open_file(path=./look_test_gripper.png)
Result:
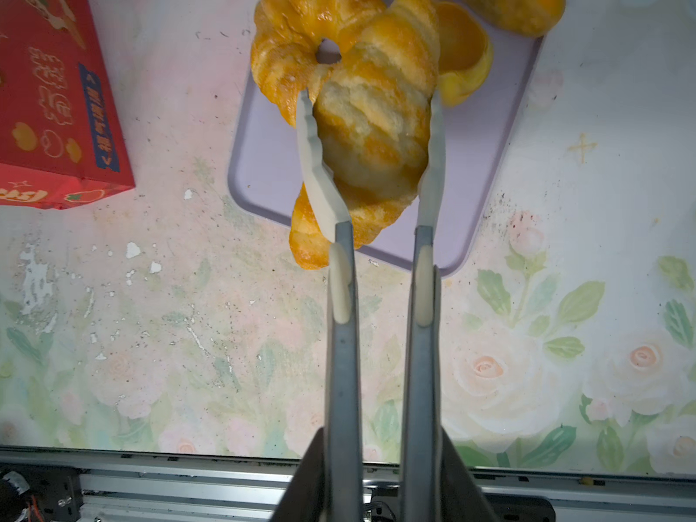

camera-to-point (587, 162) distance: 0.265 meters.
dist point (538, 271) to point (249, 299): 0.319 meters.
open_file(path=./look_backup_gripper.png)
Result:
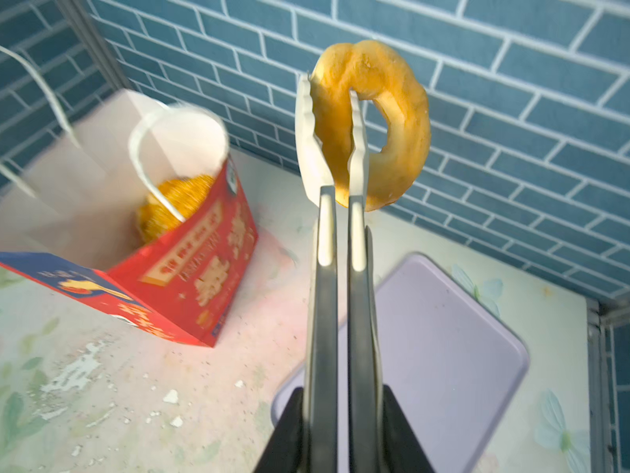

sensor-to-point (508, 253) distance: 0.522 meters.
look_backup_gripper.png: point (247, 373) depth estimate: 0.433 meters.
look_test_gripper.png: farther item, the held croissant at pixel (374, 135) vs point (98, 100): Point (98, 100).
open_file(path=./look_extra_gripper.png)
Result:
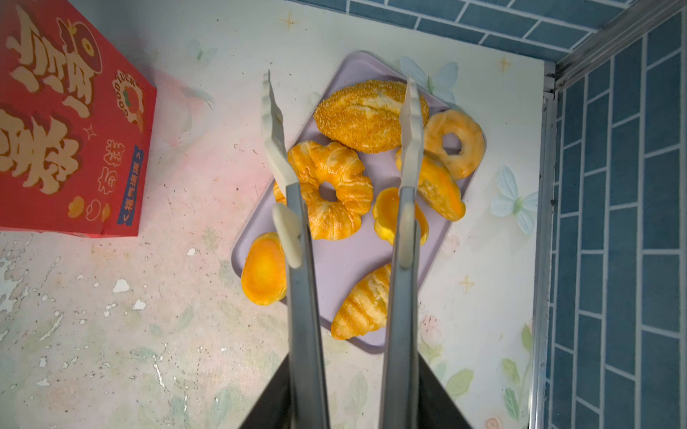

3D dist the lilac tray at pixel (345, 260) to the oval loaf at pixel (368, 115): 0.196 meters.
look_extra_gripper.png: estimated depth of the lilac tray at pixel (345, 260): 0.369 meters.
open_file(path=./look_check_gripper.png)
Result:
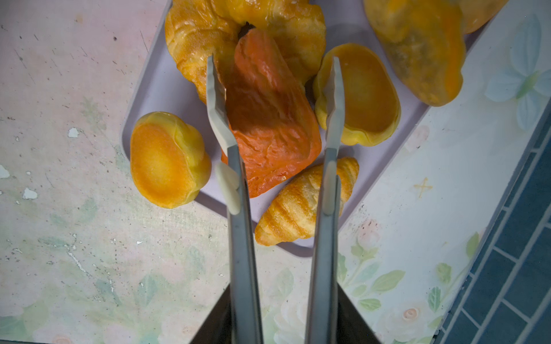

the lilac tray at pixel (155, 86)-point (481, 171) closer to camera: The lilac tray at pixel (155, 86).
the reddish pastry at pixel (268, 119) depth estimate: 0.149 meters.
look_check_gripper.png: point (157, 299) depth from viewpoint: 0.278 meters.
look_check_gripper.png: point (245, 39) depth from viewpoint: 0.144 meters.
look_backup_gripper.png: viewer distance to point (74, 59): 0.638 meters.
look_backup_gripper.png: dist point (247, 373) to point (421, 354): 0.292 meters.
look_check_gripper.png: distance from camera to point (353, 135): 0.168 meters.
